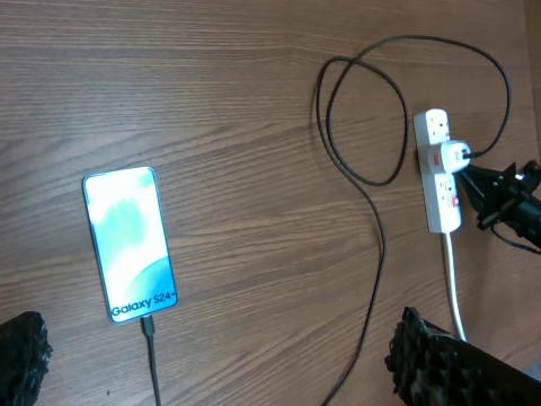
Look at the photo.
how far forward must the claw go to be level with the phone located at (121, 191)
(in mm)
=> 284 millimeters
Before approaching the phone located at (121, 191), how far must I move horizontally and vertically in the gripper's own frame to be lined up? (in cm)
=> left: 11.2 centimeters; down: 8.7 centimeters
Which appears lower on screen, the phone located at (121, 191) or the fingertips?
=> the fingertips
